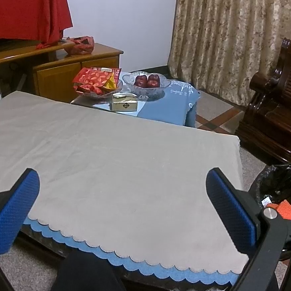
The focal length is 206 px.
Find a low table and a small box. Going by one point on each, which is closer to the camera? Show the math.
Low table: at (88, 162), depth ≈ 66.7 cm
Small box: at (124, 103), depth ≈ 95.4 cm
Comparison: 66.7 < 95.4
Answer: low table
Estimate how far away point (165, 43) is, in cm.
275.5
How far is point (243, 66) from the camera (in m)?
2.091
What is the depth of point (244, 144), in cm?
152.5
